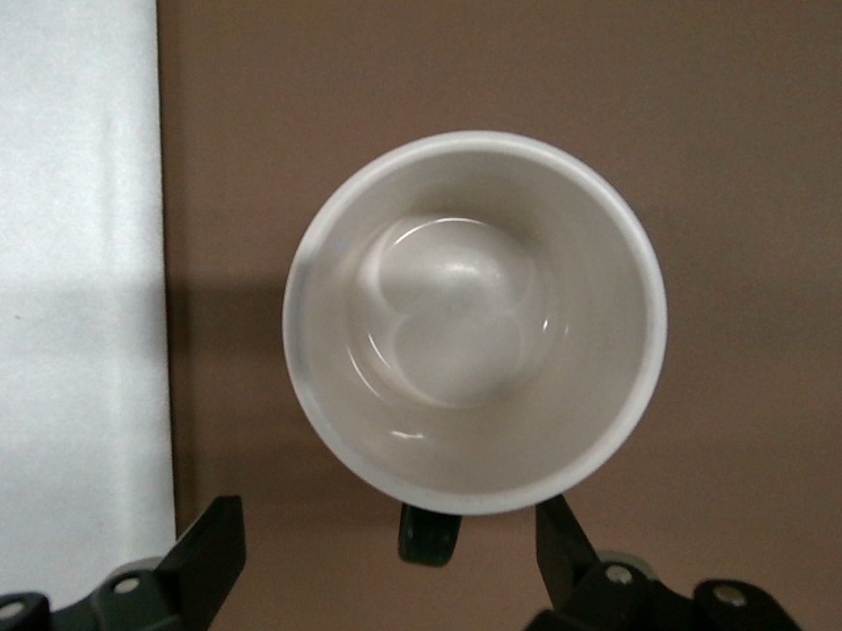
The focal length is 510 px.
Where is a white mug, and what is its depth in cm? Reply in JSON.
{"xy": [475, 303], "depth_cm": 20.7}
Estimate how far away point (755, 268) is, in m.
0.21
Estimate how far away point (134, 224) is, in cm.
21.2
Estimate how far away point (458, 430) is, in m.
0.19
